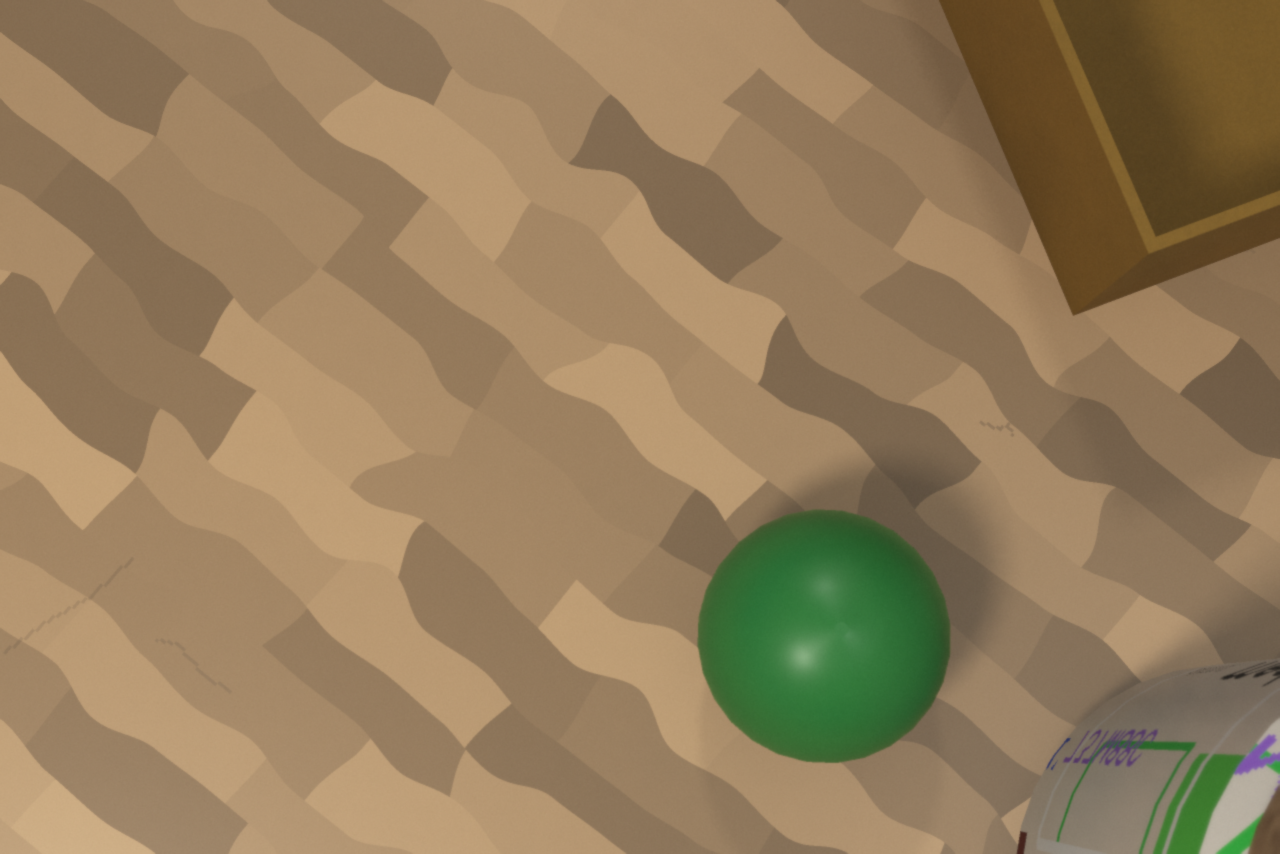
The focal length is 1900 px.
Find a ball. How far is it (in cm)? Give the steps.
Pixel: (824, 636)
Opposite edges: (712, 577), (936, 695)
Size in the image = sqrt((936 - 712)^2 + (695 - 577)^2) = 253 px
True size: about 3.9 cm
Distance from the camera = focal length * true size / size in the image = 1900 * 3.9 / 253 = 29.3 cm
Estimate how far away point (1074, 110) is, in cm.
29.5
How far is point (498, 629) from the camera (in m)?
0.318
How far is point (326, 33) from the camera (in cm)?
33.3
